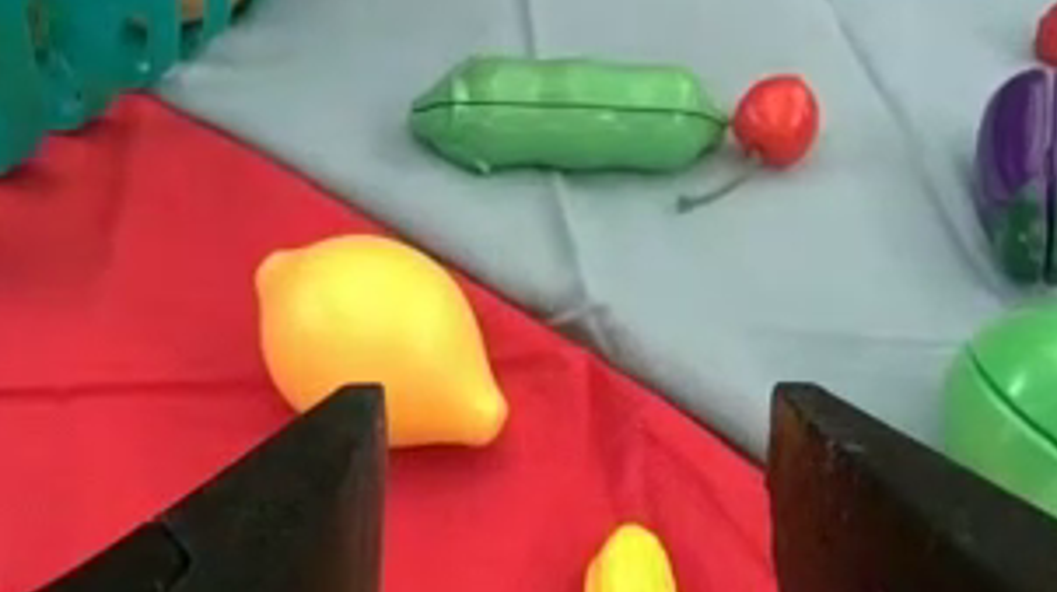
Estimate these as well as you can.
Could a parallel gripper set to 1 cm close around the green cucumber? No
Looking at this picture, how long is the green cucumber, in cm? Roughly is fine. 9 cm
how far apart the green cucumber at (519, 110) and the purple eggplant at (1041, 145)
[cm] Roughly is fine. 14 cm
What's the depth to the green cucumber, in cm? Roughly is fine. 31 cm
